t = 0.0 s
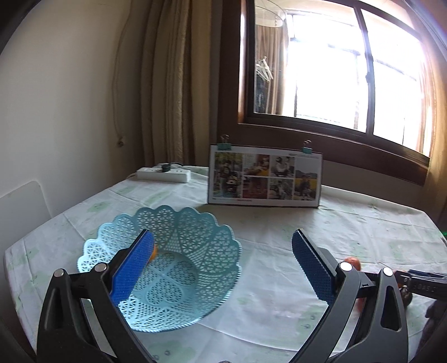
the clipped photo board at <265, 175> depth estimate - 40.4 centimeters.
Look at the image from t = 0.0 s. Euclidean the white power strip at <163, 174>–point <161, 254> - 32.6 centimeters.
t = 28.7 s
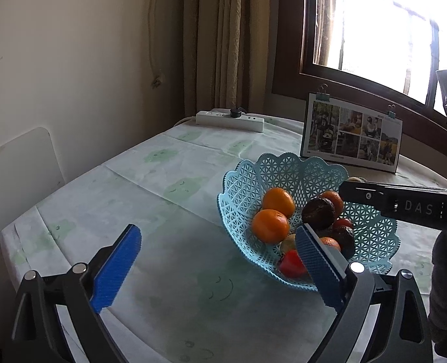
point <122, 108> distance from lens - 62.2 centimeters.
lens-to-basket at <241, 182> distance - 24.7 centimeters.
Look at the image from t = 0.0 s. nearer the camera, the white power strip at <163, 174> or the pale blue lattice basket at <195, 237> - The pale blue lattice basket.
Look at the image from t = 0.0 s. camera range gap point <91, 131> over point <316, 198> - 18.1 centimeters.
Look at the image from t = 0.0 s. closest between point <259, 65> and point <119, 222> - Point <119, 222>.
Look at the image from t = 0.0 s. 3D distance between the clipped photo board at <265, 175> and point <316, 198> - 15.4 centimeters.
